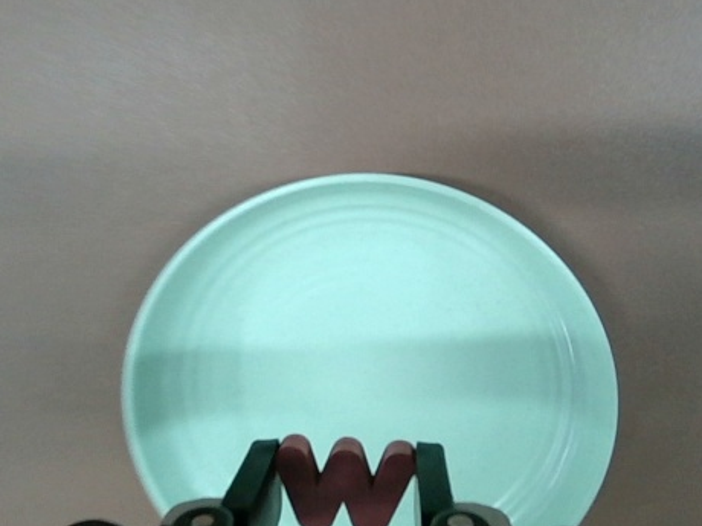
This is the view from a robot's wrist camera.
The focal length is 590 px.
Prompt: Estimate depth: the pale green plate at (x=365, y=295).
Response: 25.0 centimeters, roughly.

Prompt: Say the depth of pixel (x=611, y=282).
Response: It's 24.5 centimeters away.

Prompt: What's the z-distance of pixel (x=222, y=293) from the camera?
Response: I'd estimate 25.3 centimeters.

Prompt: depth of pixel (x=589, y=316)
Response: Close to 22.1 centimeters.

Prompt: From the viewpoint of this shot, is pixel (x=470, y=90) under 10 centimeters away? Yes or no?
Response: no

